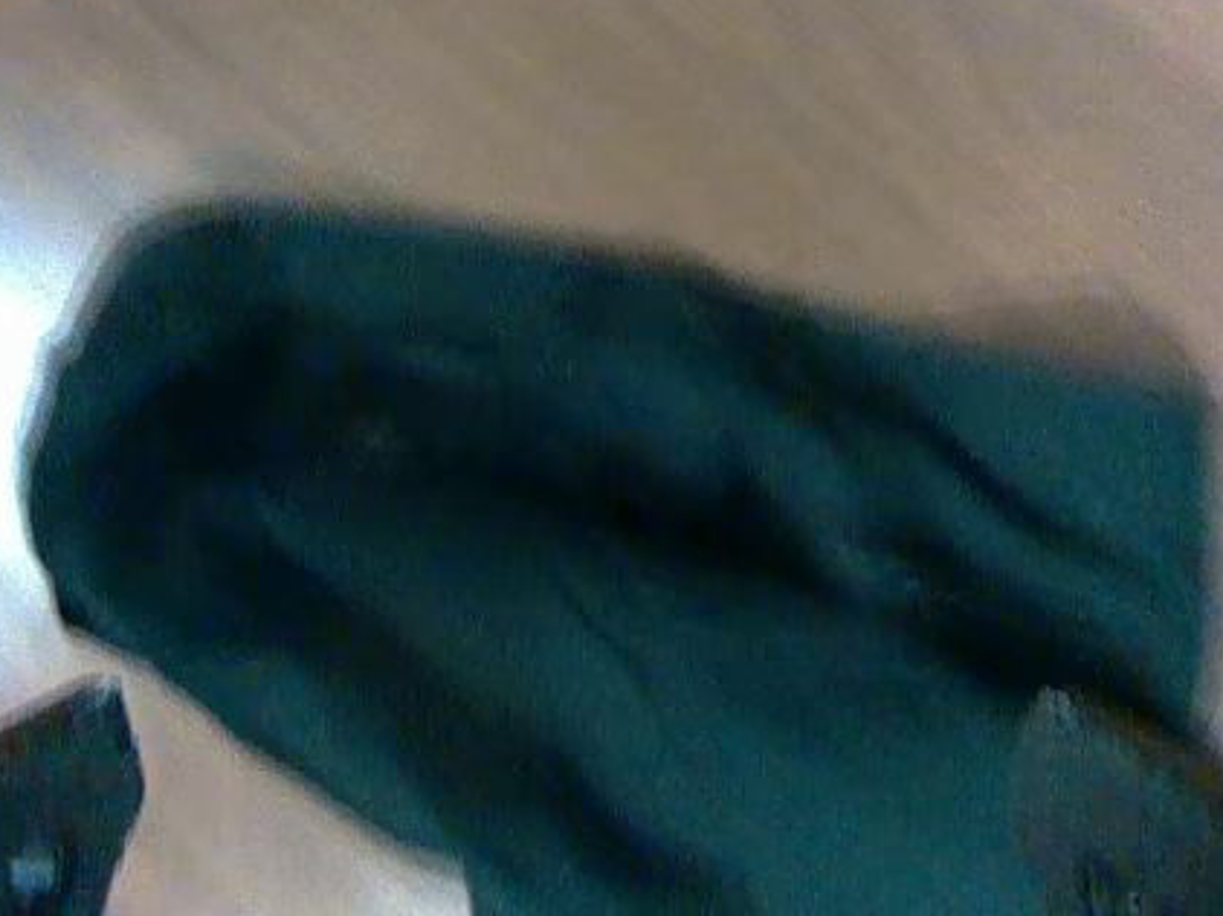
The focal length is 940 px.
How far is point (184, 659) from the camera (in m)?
0.340
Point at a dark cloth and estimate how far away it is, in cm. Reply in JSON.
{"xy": [624, 552], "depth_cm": 35.3}
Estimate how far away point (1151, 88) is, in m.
0.353
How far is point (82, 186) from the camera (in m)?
0.393
